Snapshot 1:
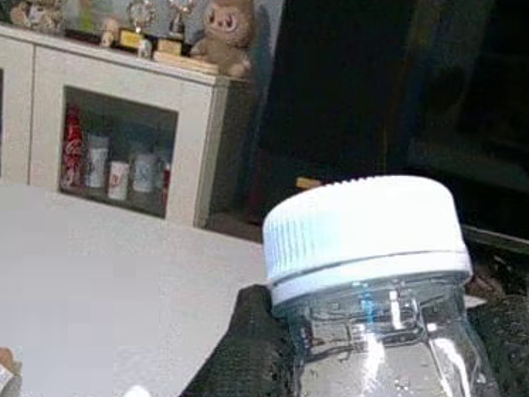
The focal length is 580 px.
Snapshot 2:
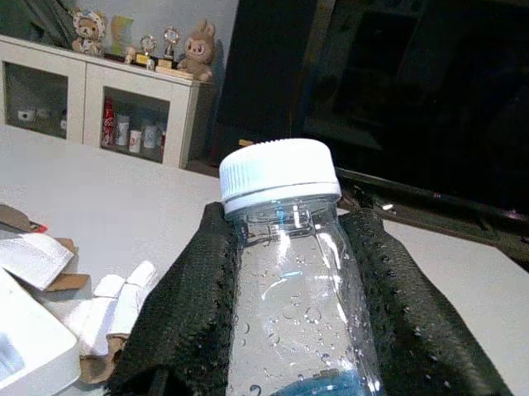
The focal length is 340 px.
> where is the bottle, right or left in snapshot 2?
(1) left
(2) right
1
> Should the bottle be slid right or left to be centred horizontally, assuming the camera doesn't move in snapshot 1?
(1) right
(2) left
1
